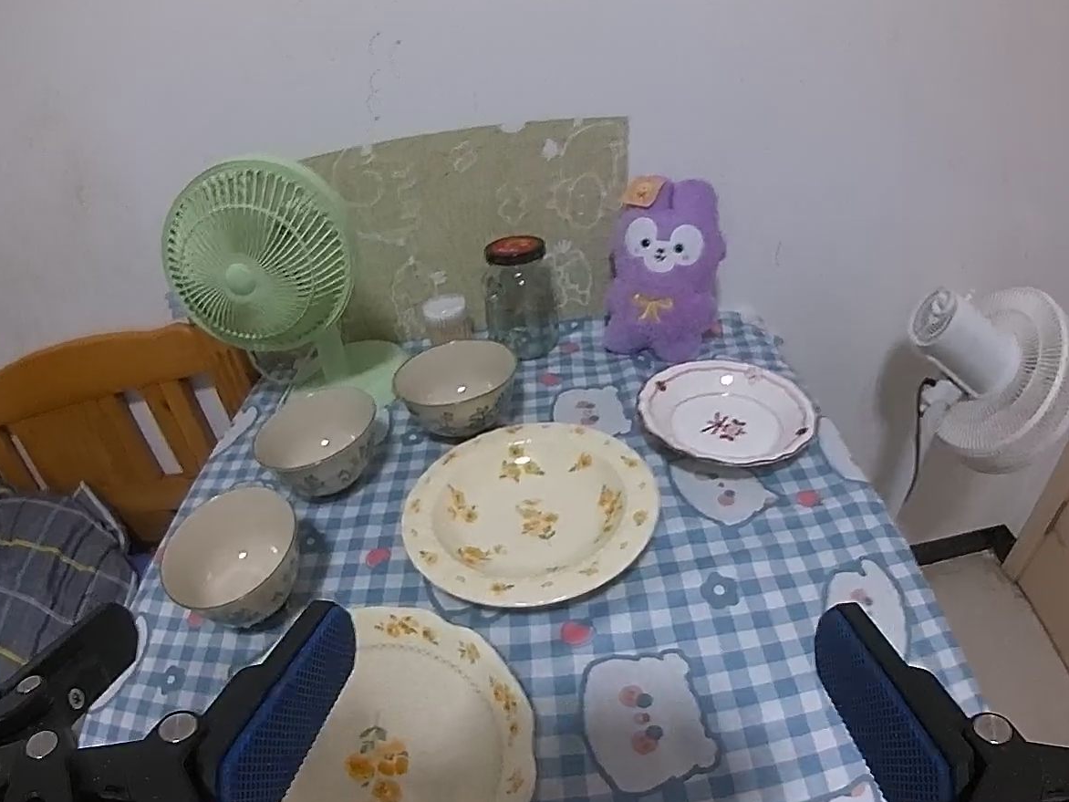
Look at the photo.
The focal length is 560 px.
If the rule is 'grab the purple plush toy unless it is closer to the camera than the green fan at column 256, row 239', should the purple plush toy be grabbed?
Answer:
Yes.
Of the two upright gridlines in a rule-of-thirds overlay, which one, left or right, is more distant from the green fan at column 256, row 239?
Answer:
Right.
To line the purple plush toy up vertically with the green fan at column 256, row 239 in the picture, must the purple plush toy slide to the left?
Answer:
Yes.
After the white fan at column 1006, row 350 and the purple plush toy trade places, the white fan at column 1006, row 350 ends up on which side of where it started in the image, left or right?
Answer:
Left.
